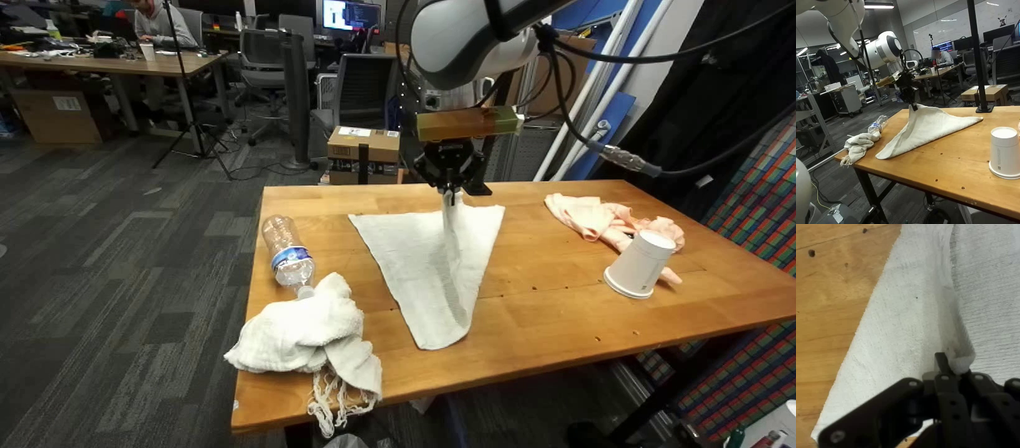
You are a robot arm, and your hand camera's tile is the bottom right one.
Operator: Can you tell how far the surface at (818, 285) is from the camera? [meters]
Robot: 0.305 m
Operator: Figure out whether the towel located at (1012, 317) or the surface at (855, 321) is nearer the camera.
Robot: the towel located at (1012, 317)
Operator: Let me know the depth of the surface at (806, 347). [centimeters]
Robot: 33.7 cm
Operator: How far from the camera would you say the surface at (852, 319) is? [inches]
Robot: 12.2 in
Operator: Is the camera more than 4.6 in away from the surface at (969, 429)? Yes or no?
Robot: no
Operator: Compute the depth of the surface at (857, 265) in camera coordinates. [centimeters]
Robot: 28.7 cm
